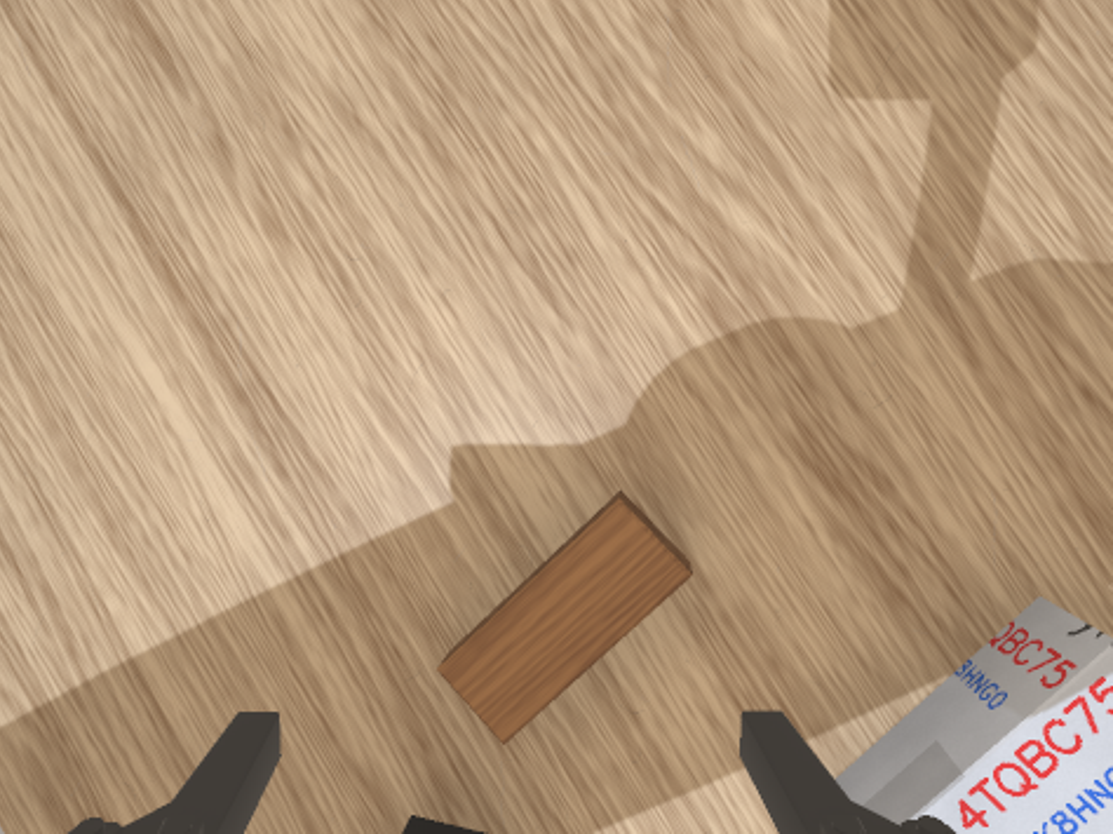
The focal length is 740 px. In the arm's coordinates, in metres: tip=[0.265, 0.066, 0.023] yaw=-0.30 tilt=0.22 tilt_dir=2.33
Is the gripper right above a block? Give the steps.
Block: pixel (564, 616)
Spot straight below the gripper: (563, 597)
Gap right in the picture ≈ 0.001 m
Gap up in the picture ≈ -0.006 m
Picture right, in the arm's axes = (cos(yaw), sin(yaw)) = (cos(-0.30), sin(-0.30)) = (0.955, -0.296)
Picture up, in the arm's axes = (-sin(yaw), cos(yaw)) = (0.296, 0.955)
Move = gap right × picture right + gap up × picture up = 0.001 × (0.955, -0.296) + (-0.006) × (0.296, 0.955) = (-0.001, -0.006) m
New position = tip + move = (0.265, 0.066) + (-0.001, -0.006) = (0.264, 0.060) m
Length of the move = √((-0.001)² + (-0.006)²) = 0.006 m
Lined up (within 0.02 m)? 0.006 < 0.02, so yes
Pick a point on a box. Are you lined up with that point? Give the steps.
Box: pixel (1006, 738)
Spot straight below the gripper: (563, 597)
Gap right in the picture ≈ 0.136 m
Gap up in the picture ≈ -0.028 m
Picture right, in the arm's axes = (cos(yaw), sin(yaw)) = (cos(-0.30), sin(-0.30)) = (0.955, -0.296)
Picture up, in the arm's axes = (-sin(yaw), cos(yaw)) = (0.296, 0.955)
Move = gap right × picture right + gap up × picture up = 0.136 × (0.955, -0.296) + (-0.028) × (0.296, 0.955) = (0.122, -0.067) m
New position = tip + move = (0.265, 0.066) + (0.122, -0.067) = (0.387, -0.001) m
Length of the move = √(0.122² + (-0.067)²) = 0.139 m
Lined up (within 0.02 m)? 0.139 ≥ 0.02, so no
